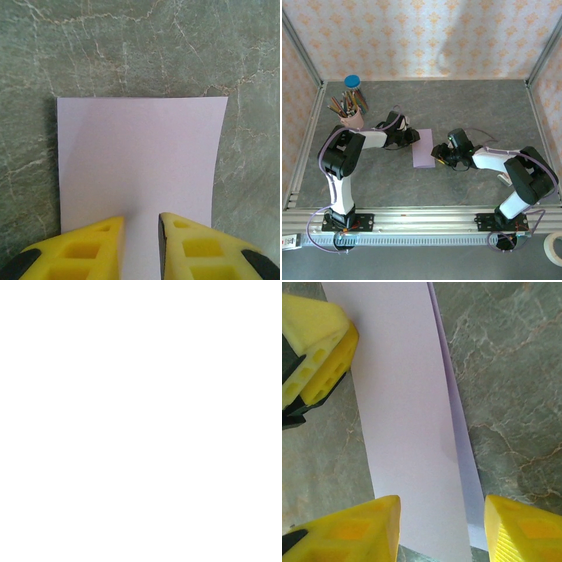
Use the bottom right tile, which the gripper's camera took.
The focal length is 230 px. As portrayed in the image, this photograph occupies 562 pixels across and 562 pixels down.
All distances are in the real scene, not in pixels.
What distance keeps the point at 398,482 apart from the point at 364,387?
0.07 m

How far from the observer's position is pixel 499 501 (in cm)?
8.0

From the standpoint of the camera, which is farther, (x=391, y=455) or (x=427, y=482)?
(x=391, y=455)

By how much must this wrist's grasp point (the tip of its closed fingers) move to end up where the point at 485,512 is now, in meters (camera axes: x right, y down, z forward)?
(0.017, 0.002, -0.003)

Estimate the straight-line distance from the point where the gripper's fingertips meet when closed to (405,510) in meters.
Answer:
0.08

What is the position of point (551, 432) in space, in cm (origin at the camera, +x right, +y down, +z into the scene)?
(4.7, 0.4, 7.9)

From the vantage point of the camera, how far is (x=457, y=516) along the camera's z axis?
128mm

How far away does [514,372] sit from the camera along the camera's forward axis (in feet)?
0.28

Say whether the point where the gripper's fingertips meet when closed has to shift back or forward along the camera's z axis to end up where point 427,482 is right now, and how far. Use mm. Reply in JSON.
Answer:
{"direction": "forward", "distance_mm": 48}

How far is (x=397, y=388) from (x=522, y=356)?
0.263ft

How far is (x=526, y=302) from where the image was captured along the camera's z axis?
0.07 m

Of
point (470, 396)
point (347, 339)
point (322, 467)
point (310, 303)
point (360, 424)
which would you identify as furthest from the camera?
point (322, 467)

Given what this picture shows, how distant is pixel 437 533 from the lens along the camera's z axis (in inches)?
5.75

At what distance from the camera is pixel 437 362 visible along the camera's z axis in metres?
0.11

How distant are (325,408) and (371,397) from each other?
0.312 ft

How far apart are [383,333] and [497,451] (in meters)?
0.10

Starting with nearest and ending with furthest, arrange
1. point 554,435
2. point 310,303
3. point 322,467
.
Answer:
point 554,435 < point 310,303 < point 322,467

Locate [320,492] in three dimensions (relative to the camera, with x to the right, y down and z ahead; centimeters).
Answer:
(-14.0, 9.8, 33.0)

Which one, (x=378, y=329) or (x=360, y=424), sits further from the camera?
(x=360, y=424)

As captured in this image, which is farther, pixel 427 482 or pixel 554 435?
pixel 427 482

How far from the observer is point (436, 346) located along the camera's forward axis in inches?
4.35

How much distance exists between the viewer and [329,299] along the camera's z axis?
180 mm

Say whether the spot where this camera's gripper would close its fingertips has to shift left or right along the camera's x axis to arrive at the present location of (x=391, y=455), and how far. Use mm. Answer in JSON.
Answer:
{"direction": "left", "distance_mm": 30}

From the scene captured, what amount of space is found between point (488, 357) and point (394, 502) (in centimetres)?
6.7

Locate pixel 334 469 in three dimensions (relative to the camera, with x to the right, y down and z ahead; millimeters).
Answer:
(-97, 53, 264)

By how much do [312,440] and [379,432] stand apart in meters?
0.17

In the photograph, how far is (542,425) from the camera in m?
0.08
